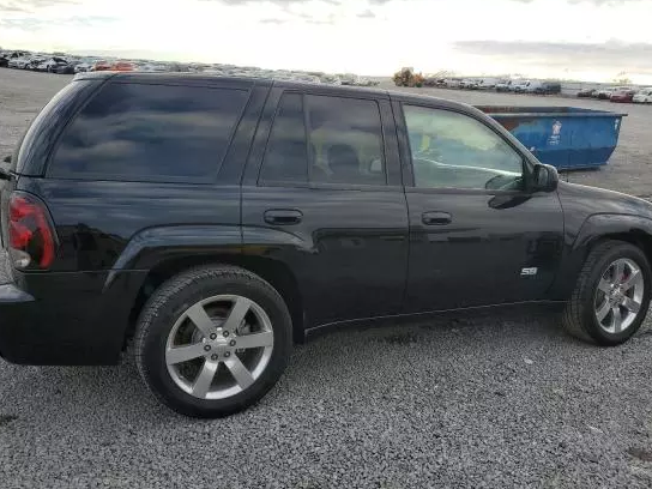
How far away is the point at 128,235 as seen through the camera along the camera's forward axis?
3.07 meters

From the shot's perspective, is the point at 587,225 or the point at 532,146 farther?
the point at 532,146

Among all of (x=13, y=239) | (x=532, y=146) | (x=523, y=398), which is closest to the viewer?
(x=13, y=239)

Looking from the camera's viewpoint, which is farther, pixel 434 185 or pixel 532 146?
pixel 532 146

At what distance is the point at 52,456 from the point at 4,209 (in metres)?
1.25

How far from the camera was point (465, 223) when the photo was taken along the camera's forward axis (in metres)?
3.83

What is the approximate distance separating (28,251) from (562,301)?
3.33 m

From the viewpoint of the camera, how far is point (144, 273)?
312 centimetres

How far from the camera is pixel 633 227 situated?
4428mm

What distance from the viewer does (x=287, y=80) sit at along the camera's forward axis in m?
3.63

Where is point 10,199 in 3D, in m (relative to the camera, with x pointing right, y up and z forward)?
(-1.52, 0.22, 3.07)

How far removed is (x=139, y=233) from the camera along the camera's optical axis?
10.1ft

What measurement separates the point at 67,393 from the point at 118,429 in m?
0.53

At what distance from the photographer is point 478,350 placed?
14.3ft

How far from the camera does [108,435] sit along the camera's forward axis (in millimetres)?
3215

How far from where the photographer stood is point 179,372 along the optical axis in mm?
3334

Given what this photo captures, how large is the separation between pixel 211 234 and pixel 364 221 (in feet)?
2.88

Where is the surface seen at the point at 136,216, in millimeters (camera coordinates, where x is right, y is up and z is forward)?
(-916, 136, 3075)

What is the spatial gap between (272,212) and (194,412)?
112 centimetres

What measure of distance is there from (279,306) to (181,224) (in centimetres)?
67

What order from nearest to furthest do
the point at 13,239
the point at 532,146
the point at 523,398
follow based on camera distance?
1. the point at 13,239
2. the point at 523,398
3. the point at 532,146

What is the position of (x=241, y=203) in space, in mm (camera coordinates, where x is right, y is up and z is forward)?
(-435, 213, 3280)

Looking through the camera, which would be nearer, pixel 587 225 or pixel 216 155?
pixel 216 155
